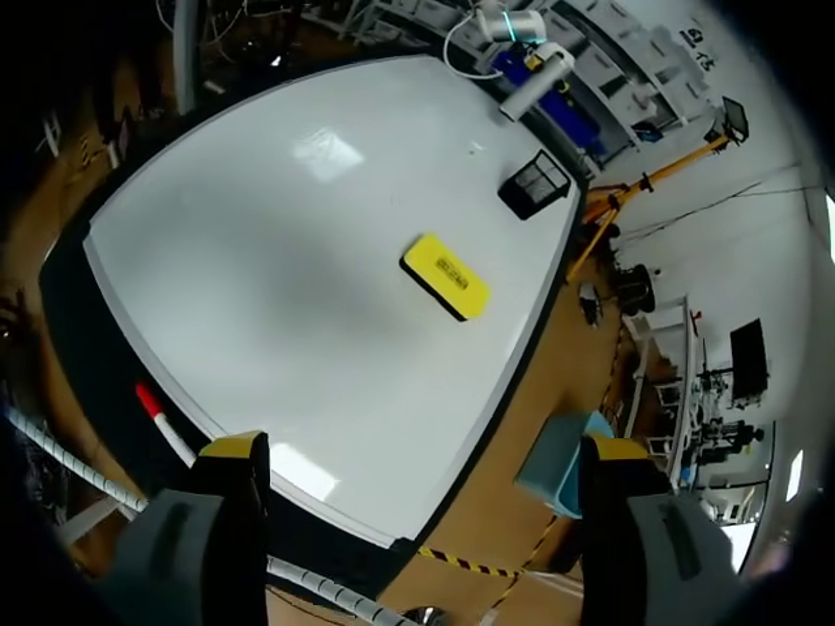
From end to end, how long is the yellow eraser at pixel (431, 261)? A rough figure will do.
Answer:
About 112 mm.
